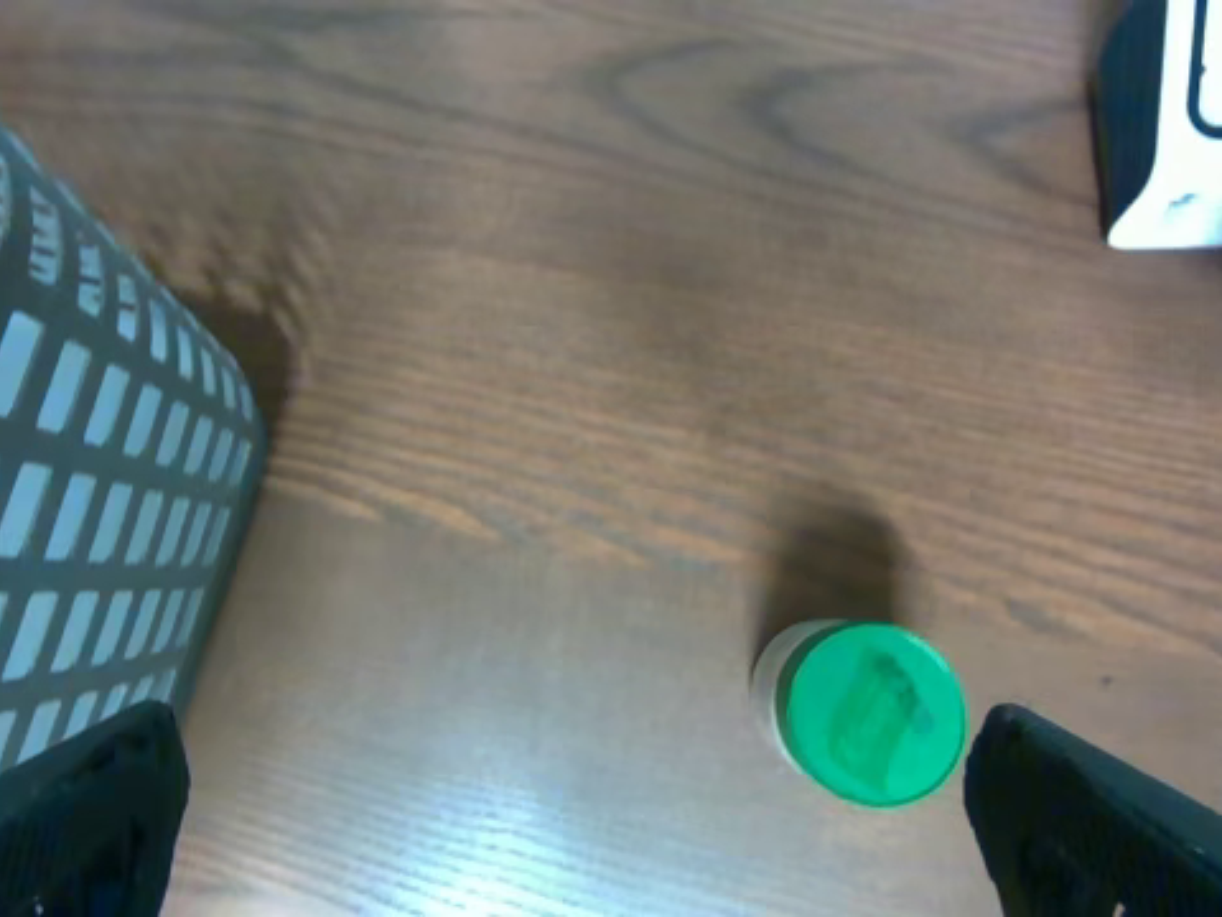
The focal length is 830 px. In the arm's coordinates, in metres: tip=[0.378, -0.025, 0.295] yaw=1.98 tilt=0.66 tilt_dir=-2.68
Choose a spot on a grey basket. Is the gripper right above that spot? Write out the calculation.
Grey basket: pixel (6, 449)
Going straight down, the gripper lands at: (589, 661)
Gap right in the picture ≈ -0.146 m
Gap up in the picture ≈ 0.057 m
Picture right, in the arm's axes = (cos(yaw), sin(yaw)) = (cos(1.98), sin(1.98)) = (-0.398, 0.917)
Picture up, in the arm's axes = (-sin(yaw), cos(yaw)) = (-0.917, -0.398)
Move = gap right * picture right + gap up * picture up = -0.146 * (-0.398, 0.917) + 0.057 * (-0.917, -0.398) = (0.006, -0.157) m
New position = tip + move = (0.378, -0.025) + (0.006, -0.157) = (0.384, -0.182) m
Length of the move = sqrt(0.006^2 + (-0.157)^2) = 0.157 m
Lined up (within 0.02 m)? 0.157 >= 0.02, so no
